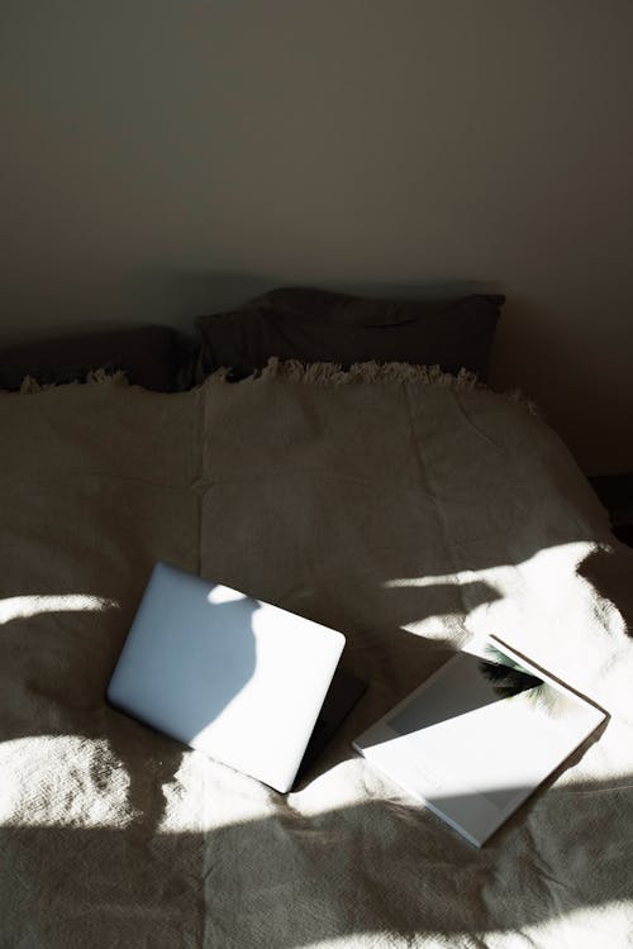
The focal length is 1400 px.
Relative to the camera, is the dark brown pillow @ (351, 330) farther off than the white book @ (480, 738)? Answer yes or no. Yes.
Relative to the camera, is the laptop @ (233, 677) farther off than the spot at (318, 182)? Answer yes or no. No.
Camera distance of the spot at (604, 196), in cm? About 264.2 cm from the camera.
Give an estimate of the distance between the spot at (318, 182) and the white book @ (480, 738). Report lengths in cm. I get 108.4 cm.
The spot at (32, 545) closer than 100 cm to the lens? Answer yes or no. No.
